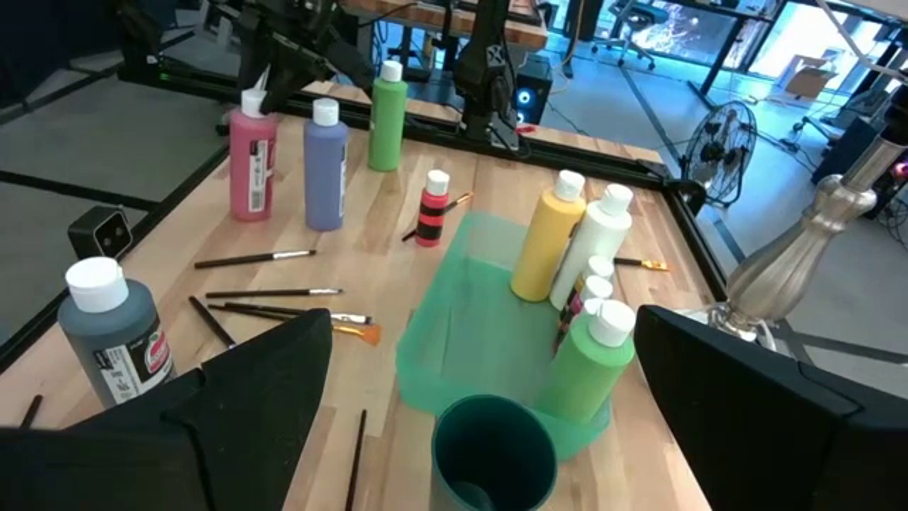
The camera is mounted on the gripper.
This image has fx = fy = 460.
Query: If this photo were mirrored horizontally, which would appear on the left, the purple bottle at (327,129) or the yellow bottle at (559,206)?
Options: the purple bottle | the yellow bottle
Result: the yellow bottle
Query: In a top-to-bottom list of what's in the photo, would the yellow bottle at (559,206) be placed after the pink paint bottle at (253,127)?
Options: no | yes
Result: yes
Query: Along the camera's left-right direction, which way would the yellow bottle at (559,206) have to move to get farther from the purple bottle at (327,129): right or left?
Options: left | right
Result: right
Query: Is it true that the pink paint bottle at (253,127) is anywhere but the right half of the image?
Options: yes | no
Result: yes
